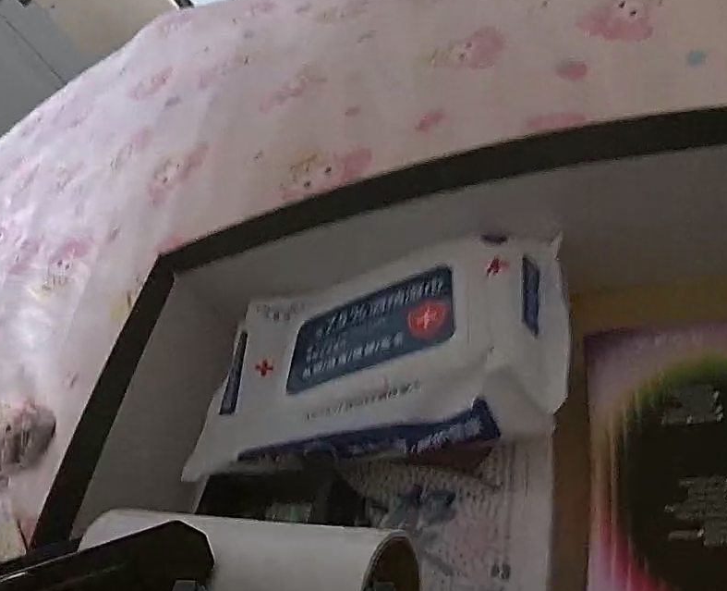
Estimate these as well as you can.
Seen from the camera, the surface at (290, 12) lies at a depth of 78.8 cm.
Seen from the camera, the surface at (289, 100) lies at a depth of 56.8 cm.
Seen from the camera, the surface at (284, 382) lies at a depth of 22.9 cm.
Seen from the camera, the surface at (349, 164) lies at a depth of 43.6 cm.
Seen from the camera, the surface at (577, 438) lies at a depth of 18.4 cm.
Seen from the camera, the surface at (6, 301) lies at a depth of 56.5 cm.
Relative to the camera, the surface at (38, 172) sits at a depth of 86.8 cm.
